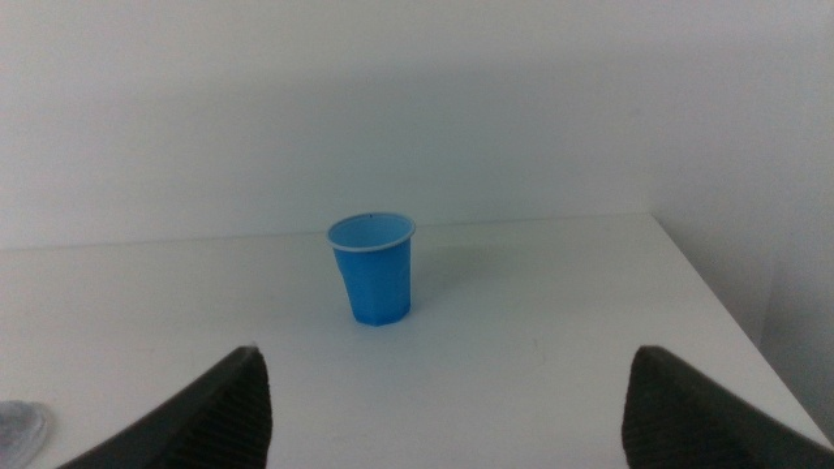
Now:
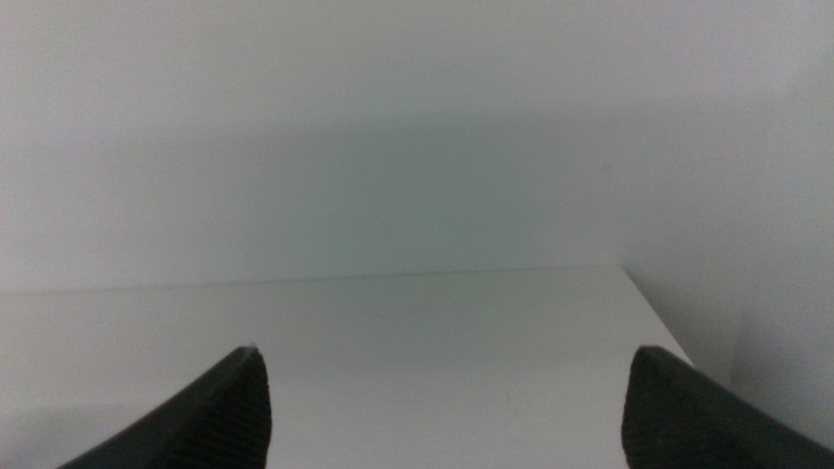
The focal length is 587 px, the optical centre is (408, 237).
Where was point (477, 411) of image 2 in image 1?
[508, 355]
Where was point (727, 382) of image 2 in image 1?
[761, 329]
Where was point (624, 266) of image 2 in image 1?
[655, 213]
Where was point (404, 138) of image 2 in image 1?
[427, 87]
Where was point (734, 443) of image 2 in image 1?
on the gripper
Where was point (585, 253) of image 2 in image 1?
[615, 201]
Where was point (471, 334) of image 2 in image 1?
[499, 283]
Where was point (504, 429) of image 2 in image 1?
[536, 371]
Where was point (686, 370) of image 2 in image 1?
on the gripper
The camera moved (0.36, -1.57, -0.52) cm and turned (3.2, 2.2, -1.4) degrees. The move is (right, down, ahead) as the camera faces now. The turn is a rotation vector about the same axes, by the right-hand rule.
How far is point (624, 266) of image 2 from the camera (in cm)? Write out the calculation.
Match in image 1: (655, 213)
Lens distortion: small
With the camera's turn undone = (655, 213) rotated by (-3.2, -2.2, 1.4) degrees = (629, 252)
Disparity in y = 252 - 266 = -14 px
Pixels from centre = 252 - 237 = 15 px
Depth = (focal length * move down - pixels from centre * move ahead) / disparity = (587 * (-1.57) - 15 * (-0.52)) / (-14) = (-921.59 - (-7.8)) / (-14) = -913.79 / (-14) = 65.3 cm
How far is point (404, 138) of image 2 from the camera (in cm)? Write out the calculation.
Match in image 1: (427, 87)
Lens distortion: small
With the camera's turn undone = (427, 87) rotated by (-3.2, -2.2, 1.4) degrees = (408, 122)
Disparity in y = 122 - 138 = -16 px
Pixels from centre = 122 - 237 = -115 px
Depth = (focal length * move down - pixels from centre * move ahead) / disparity = (587 * (-1.57) - (-115) * (-0.52)) / (-16) = (-921.59 - 59.8) / (-16) = -981.39 / (-16) = 61.3 cm
